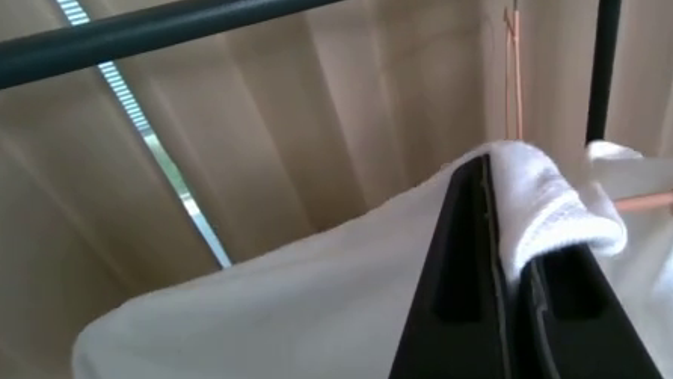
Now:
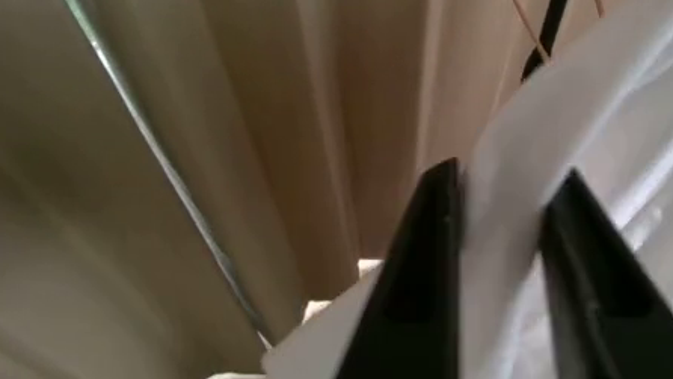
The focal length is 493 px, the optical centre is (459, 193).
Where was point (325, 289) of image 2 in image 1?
out of view
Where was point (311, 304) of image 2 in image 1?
out of view
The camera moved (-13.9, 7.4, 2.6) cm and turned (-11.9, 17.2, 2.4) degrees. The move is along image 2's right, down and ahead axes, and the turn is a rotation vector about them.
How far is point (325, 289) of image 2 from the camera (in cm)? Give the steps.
In image 1: out of view, so can't triangulate
Depth ~ 110.4 cm
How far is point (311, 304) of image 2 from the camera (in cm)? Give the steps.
In image 1: out of view, so can't triangulate
Depth ~ 114.2 cm
